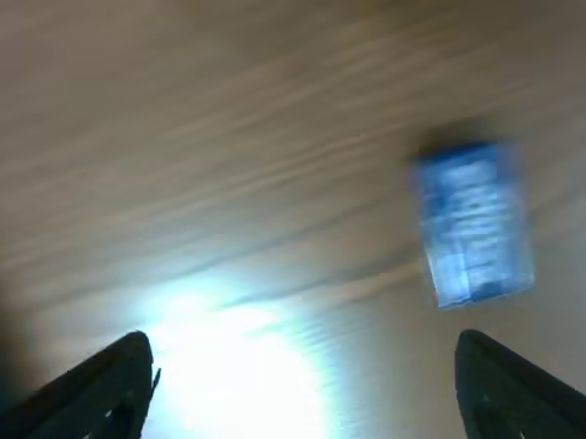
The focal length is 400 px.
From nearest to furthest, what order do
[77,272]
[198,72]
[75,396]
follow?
[75,396] < [198,72] < [77,272]

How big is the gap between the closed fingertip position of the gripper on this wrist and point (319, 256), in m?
0.120

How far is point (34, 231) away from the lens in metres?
0.204

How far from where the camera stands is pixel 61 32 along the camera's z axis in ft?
0.592

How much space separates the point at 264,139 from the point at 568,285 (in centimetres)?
19.0

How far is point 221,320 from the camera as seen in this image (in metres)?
0.221

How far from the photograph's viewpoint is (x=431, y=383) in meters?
0.237

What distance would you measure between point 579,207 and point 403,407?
153 mm

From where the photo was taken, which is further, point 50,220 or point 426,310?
point 426,310

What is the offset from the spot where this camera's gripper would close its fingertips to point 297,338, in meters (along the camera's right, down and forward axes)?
(0.001, 0.033, 0.131)

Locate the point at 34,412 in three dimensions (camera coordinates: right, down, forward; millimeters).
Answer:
(-38, 29, 59)

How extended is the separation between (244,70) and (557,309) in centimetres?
21.9

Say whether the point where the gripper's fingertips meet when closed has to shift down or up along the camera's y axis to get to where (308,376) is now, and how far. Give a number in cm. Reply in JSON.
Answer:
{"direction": "down", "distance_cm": 5.8}

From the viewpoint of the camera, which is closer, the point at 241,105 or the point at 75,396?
the point at 75,396

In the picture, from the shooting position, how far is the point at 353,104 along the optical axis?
0.633 feet

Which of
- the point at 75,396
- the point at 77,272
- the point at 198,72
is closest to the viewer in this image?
the point at 75,396

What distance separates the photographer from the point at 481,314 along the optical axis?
226 mm

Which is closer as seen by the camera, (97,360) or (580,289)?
(97,360)

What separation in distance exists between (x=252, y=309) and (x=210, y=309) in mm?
23

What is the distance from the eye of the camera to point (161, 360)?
22.6 centimetres

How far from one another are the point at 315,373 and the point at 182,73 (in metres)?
0.178

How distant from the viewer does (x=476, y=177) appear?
0.185 m

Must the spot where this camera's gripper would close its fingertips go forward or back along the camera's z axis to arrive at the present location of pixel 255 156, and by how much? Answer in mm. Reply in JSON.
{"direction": "forward", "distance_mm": 103}

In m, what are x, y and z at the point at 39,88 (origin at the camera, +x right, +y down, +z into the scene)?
(-0.119, -0.062, 0.186)

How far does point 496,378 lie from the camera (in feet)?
0.248

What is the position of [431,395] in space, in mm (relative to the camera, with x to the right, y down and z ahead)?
(84, 107, 239)

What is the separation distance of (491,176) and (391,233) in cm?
5.6
